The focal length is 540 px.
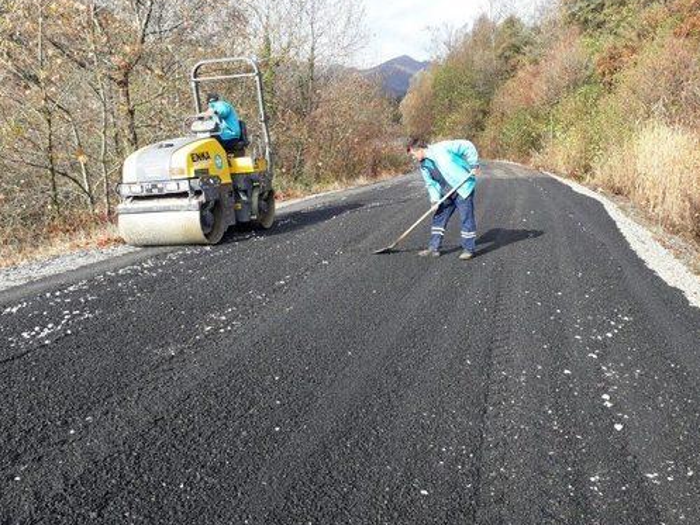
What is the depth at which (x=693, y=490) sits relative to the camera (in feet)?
6.93

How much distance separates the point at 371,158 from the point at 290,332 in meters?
20.5

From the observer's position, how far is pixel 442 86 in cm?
4938

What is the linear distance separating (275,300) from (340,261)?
141 cm

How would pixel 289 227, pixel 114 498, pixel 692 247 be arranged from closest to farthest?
pixel 114 498
pixel 692 247
pixel 289 227

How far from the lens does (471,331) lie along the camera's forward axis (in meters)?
3.73

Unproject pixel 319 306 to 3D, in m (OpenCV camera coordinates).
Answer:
(-0.24, 0.34, 4.28)

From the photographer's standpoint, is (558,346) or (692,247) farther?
(692,247)

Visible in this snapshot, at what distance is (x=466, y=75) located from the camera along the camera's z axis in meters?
47.8

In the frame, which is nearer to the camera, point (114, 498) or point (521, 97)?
point (114, 498)

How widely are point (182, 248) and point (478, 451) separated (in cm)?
496

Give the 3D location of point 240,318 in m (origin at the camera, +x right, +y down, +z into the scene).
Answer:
(-0.81, 0.42, 4.01)

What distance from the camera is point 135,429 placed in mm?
2553

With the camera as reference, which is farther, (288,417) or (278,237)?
(278,237)

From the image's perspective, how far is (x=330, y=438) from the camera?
248 centimetres

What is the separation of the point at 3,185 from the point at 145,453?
1128 centimetres

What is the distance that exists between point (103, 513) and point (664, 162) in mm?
9234

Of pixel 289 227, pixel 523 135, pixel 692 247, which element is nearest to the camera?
pixel 692 247

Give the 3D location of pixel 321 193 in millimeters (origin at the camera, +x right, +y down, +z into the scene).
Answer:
(-795, -1967, 15341)

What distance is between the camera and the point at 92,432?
8.28 ft

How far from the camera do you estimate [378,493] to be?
212cm

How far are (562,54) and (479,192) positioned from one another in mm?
18240

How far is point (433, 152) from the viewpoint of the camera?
6236 millimetres
